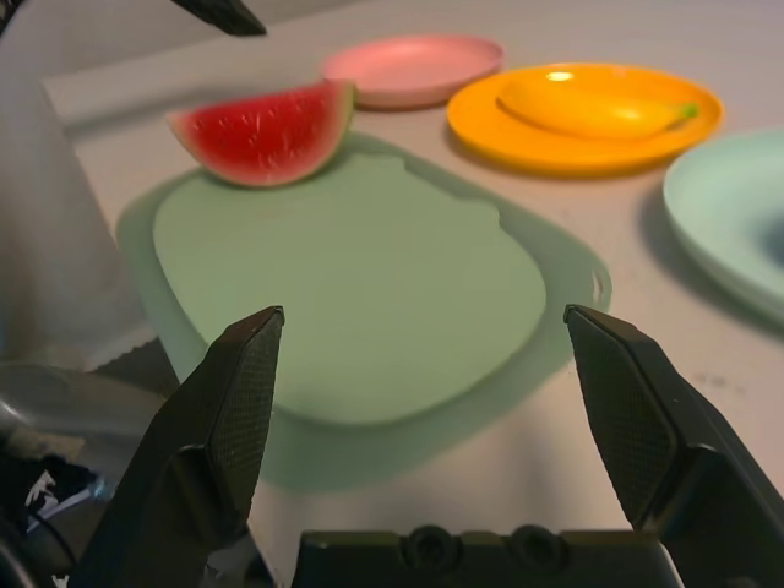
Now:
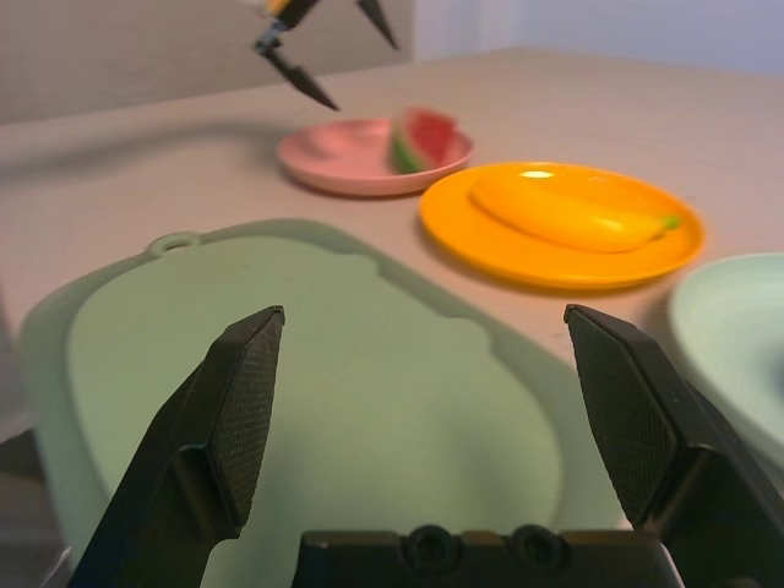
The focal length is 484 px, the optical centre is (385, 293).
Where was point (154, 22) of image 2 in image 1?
out of view
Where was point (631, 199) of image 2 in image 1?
[656, 92]
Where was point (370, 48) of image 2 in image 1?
out of view
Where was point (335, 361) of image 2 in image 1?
[373, 241]
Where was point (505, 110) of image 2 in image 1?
[538, 18]
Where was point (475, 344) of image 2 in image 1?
[495, 224]
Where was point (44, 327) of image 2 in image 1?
[134, 227]
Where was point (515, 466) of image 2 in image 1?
[523, 310]
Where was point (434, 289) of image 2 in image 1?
[460, 182]
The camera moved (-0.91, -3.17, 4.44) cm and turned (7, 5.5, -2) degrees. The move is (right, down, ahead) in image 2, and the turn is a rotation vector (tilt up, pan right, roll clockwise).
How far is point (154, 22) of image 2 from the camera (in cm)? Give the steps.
Match in image 1: out of view, so can't triangulate
Estimated depth ≈ 75.8 cm
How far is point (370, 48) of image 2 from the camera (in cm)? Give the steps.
Match in image 1: out of view, so can't triangulate
Estimated depth ≈ 101.0 cm
